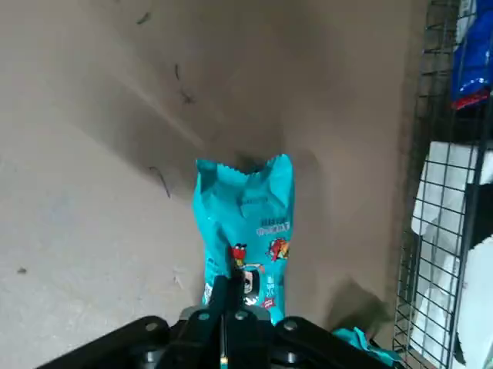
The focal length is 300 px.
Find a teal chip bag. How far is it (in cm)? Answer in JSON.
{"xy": [242, 211], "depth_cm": 14.4}
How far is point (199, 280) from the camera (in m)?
0.187
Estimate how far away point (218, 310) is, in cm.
11.6
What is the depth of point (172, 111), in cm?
15.8
